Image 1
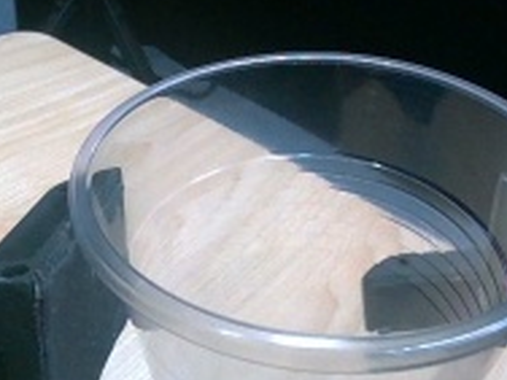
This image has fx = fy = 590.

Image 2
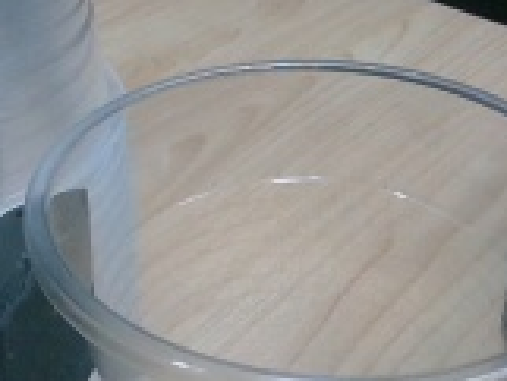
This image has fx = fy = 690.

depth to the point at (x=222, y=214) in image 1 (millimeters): 131
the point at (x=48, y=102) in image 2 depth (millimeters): 96
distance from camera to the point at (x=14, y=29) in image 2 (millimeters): 99
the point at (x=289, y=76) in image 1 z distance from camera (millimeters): 120
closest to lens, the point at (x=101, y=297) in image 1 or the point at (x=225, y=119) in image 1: point at (x=101, y=297) in image 1
